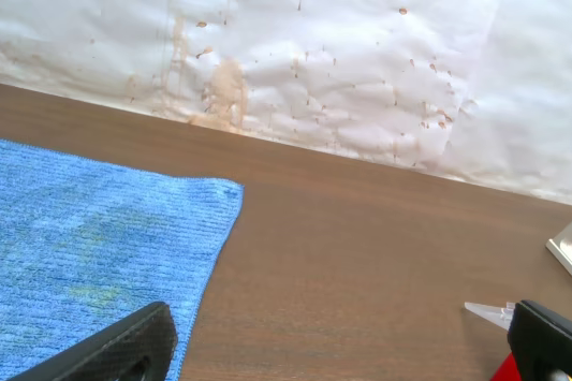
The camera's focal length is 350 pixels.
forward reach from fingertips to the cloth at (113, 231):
19.0 cm
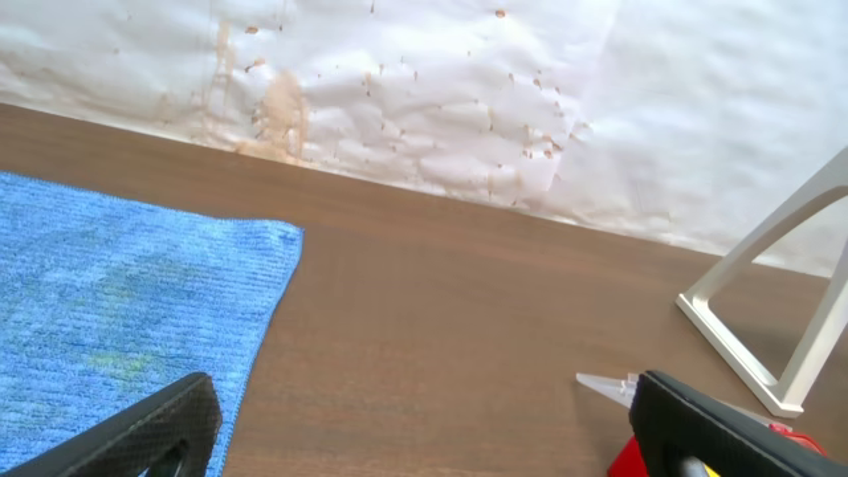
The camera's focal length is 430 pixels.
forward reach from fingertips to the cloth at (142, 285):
19.0 cm
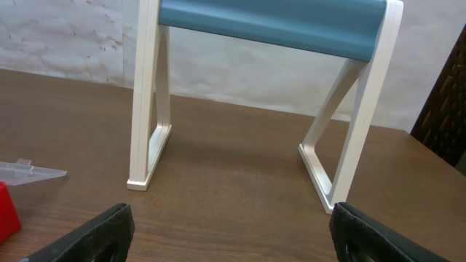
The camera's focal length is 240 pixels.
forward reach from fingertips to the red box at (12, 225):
8.9 cm
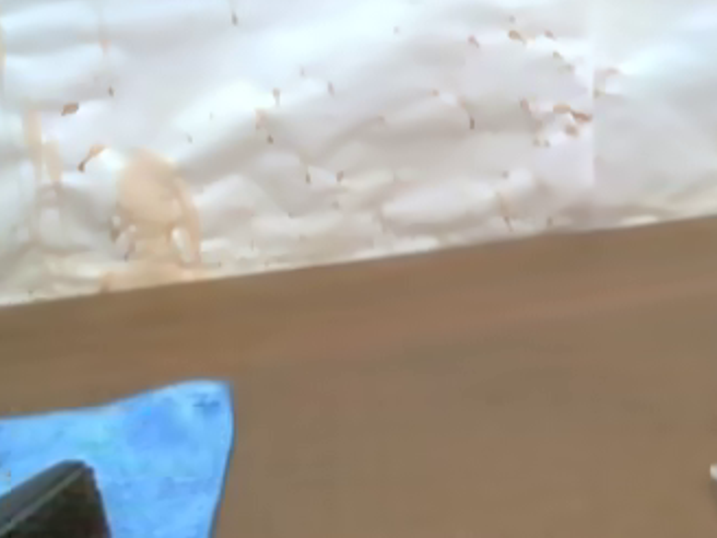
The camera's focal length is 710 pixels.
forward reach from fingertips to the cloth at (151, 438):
23.6 cm
